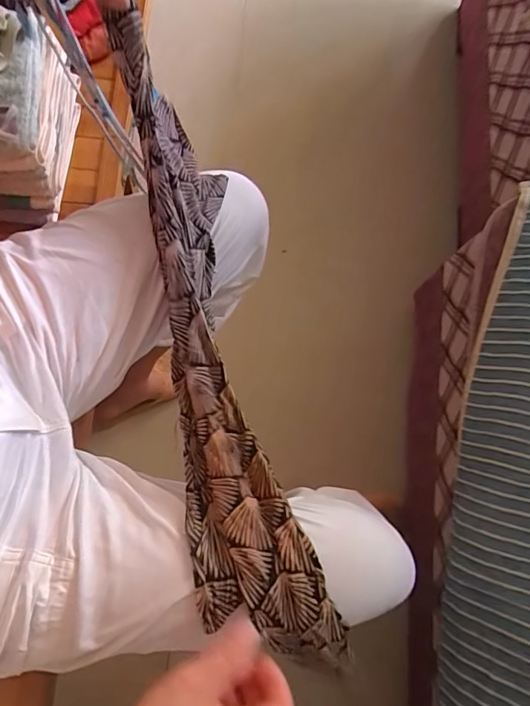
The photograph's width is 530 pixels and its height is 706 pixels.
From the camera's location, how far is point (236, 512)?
0.366 meters

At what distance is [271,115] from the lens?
151.9cm

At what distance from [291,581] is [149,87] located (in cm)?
43.2

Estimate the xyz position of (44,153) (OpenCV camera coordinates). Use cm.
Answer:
(-23.8, -21.4, 46.1)

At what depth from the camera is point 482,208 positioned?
930 millimetres

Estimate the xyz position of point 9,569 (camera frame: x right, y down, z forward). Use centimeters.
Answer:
(-20.3, 17.1, 33.3)

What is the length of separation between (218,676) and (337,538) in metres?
0.146

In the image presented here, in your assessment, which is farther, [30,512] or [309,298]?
[309,298]

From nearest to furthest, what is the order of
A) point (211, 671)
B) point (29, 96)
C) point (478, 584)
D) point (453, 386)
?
1. point (211, 671)
2. point (29, 96)
3. point (478, 584)
4. point (453, 386)

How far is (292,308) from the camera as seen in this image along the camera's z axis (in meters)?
1.271

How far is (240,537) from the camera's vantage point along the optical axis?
35.8 cm

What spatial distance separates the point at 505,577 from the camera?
0.485m

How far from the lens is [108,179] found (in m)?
0.567

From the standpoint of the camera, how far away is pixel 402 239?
1.146 meters

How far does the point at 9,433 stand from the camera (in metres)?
0.340

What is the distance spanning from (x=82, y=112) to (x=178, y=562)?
55.4 centimetres

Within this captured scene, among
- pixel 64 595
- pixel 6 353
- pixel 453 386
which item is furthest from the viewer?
pixel 453 386

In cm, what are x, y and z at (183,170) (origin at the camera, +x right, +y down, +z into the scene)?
(-8.2, -17.8, 43.9)

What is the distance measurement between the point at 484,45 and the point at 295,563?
105.1 cm

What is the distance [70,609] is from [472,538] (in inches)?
16.23

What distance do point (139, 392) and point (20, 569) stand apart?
377 mm

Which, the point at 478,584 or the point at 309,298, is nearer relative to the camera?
the point at 478,584
